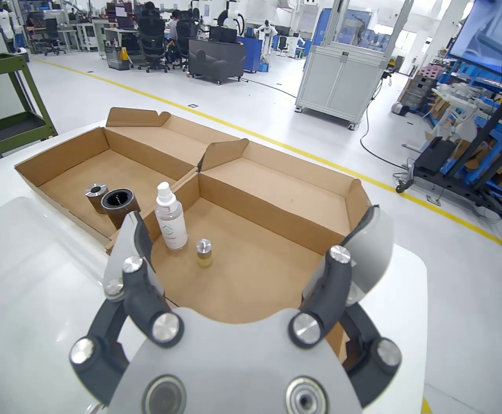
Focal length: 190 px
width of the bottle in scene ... 3.7 cm
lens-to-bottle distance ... 27.8 cm
